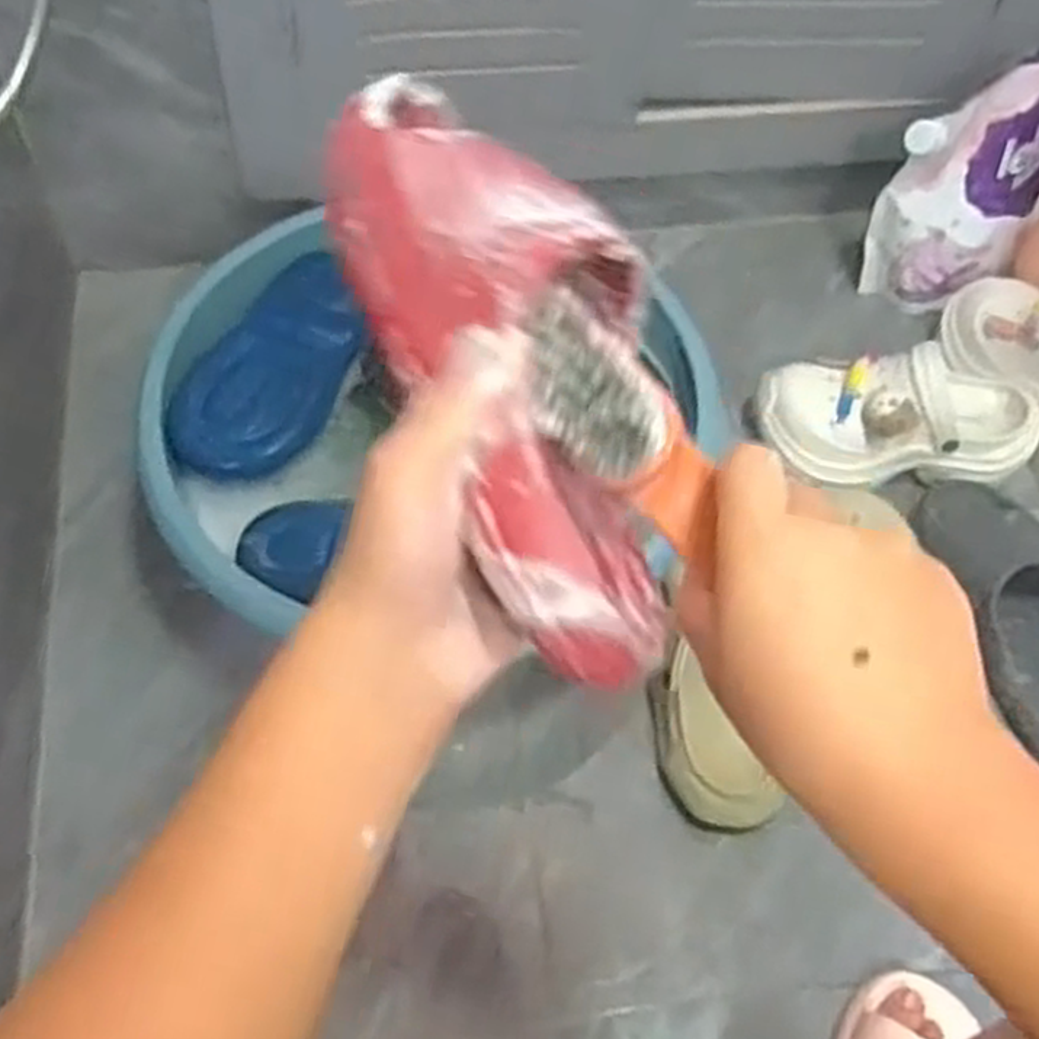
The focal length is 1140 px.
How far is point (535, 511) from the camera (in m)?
0.363
